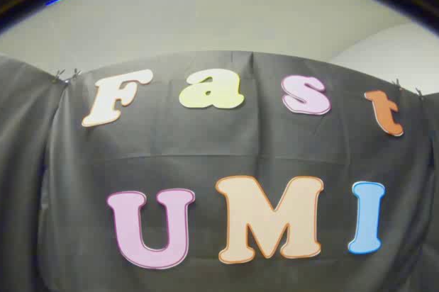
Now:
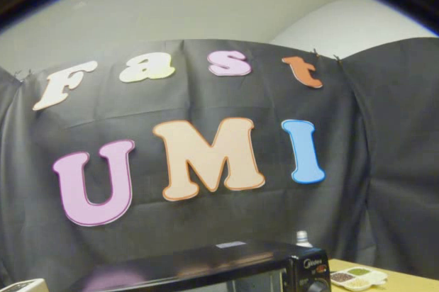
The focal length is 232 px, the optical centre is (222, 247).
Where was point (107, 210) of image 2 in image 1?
[162, 257]
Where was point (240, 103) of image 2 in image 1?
[313, 154]
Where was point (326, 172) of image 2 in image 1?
[383, 242]
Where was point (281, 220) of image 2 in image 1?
[327, 288]
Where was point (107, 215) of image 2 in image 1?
[162, 261]
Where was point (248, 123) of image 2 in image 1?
[318, 184]
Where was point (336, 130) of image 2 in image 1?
[406, 192]
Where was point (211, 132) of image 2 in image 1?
[277, 190]
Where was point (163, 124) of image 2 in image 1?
[227, 178]
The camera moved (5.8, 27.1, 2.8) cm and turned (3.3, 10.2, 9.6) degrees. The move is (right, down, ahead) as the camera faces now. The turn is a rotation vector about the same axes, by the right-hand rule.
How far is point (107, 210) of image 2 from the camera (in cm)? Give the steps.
Match in image 1: (162, 257)
Lens distortion: too large to triangulate
Depth by eye ≈ 68.9 cm
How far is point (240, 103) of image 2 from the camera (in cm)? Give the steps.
Match in image 1: (313, 154)
Lens distortion: too large to triangulate
Depth by eye ≈ 73.8 cm
